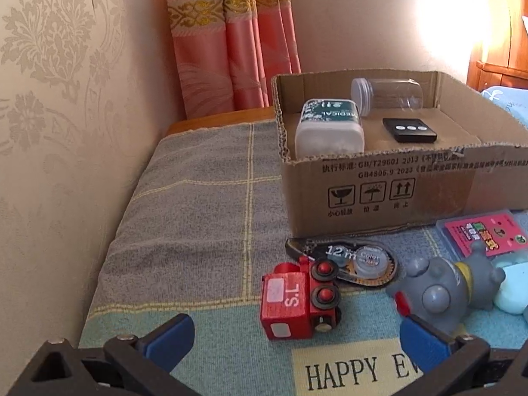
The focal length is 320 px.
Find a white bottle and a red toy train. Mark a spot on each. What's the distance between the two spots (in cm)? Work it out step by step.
White bottle: at (328, 128), depth ~ 27.6 cm
Red toy train: at (299, 304), depth ~ 19.2 cm
Difference in the image plane ~ 14.3 cm
Depth difference = 27.6 - 19.2 = 8.4 cm
Total distance = sqrt(difference in the image plane**2 + depth difference**2) = sqrt(14.3**2 + 8.4**2) = 16.6 cm
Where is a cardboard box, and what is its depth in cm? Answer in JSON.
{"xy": [486, 162], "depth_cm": 22.3}
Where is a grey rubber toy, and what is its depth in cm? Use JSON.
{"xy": [438, 289], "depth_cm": 17.8}
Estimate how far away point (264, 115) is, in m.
0.457
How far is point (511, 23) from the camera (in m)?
0.733
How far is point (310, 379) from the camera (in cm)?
18.5
